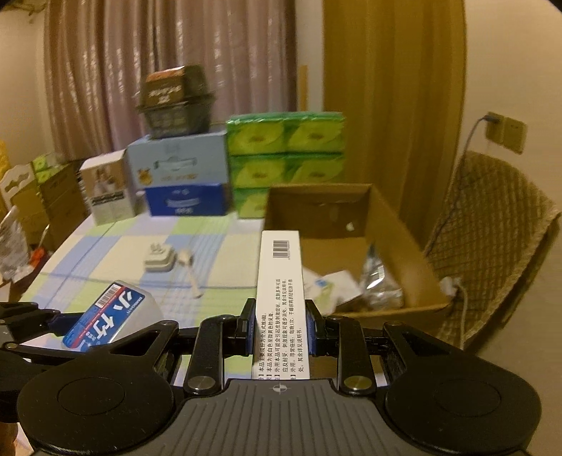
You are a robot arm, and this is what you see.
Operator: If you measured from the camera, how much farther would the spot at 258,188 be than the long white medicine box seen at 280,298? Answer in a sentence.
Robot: It's 19.7 inches farther away.
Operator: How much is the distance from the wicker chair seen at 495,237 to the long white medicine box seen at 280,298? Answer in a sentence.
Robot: They're about 27.9 inches apart.
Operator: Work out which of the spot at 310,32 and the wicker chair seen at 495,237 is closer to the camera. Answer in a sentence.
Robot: The wicker chair seen at 495,237 is closest.
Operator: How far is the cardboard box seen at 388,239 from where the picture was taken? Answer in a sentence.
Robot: The depth is 17.1 inches.
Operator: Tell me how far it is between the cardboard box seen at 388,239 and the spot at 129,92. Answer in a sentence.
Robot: My estimate is 67.0 inches.
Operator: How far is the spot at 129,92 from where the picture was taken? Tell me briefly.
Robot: 52.5 inches.
